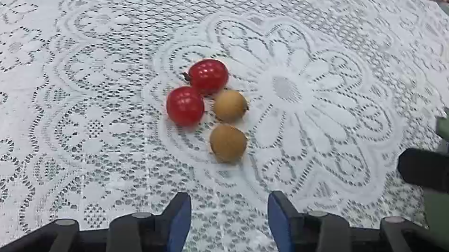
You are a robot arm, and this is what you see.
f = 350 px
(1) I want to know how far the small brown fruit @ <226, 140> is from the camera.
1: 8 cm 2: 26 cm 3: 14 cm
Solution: 2: 26 cm
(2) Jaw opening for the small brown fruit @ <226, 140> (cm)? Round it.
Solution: 3 cm
